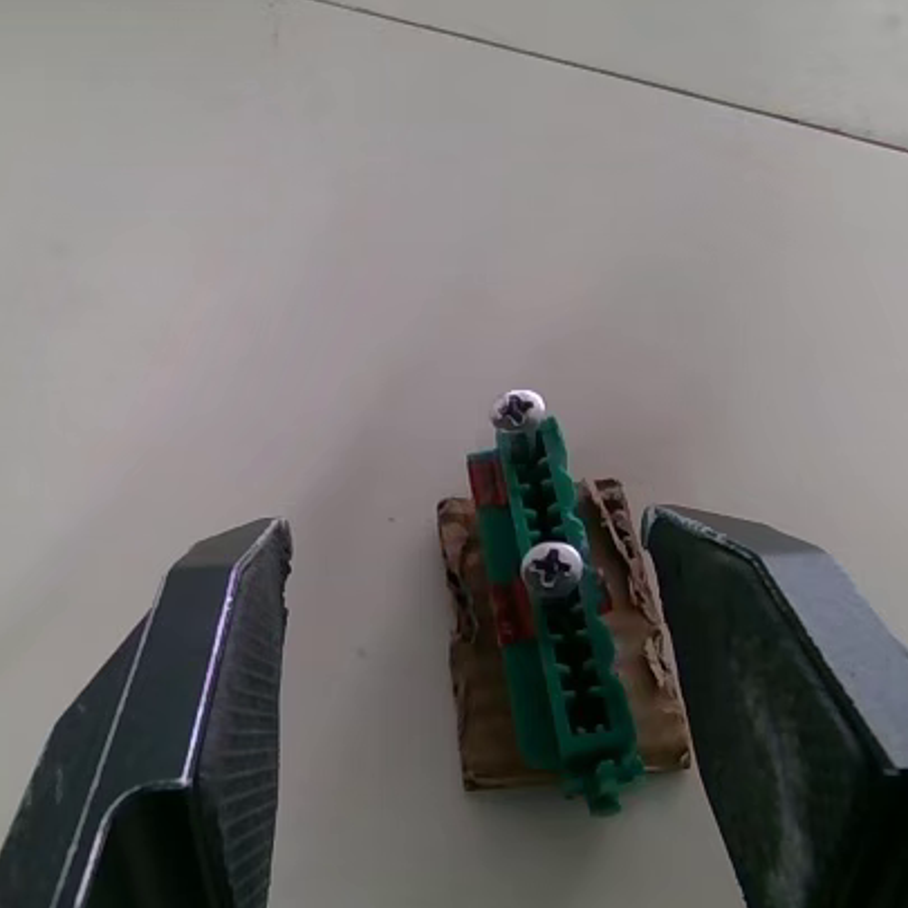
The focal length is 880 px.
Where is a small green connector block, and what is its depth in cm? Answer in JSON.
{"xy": [575, 725], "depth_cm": 9.0}
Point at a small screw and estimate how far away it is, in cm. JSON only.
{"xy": [550, 563], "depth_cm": 9.5}
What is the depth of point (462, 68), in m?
0.166
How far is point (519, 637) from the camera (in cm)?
9.7
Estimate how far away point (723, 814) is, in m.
0.080
